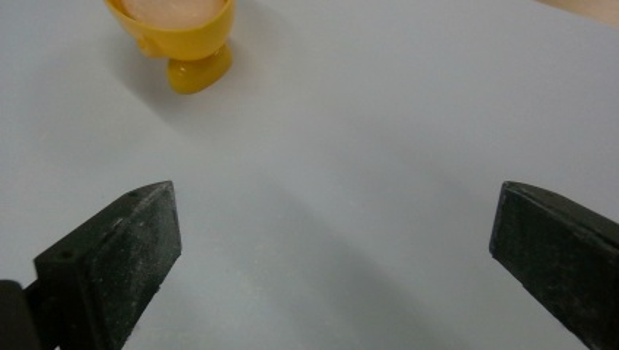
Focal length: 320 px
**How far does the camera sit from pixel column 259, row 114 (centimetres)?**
19.9

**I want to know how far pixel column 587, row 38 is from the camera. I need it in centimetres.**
22.2

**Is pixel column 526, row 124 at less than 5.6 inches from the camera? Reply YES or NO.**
NO

